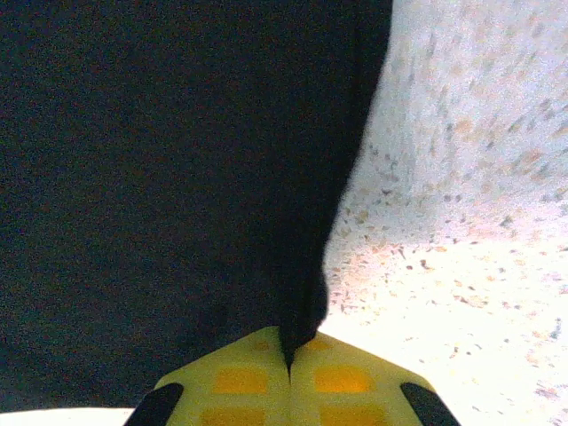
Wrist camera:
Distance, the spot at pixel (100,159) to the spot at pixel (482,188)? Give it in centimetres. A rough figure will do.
approx. 13 centimetres

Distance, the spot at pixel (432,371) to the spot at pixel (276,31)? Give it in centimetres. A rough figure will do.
approx. 13 centimetres

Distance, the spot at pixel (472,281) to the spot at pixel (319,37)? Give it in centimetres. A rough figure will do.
approx. 9 centimetres

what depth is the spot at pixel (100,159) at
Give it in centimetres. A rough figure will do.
approx. 13 centimetres

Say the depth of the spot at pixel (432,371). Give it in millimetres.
approx. 125 millimetres

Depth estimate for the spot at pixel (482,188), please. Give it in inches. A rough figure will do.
approx. 4 inches

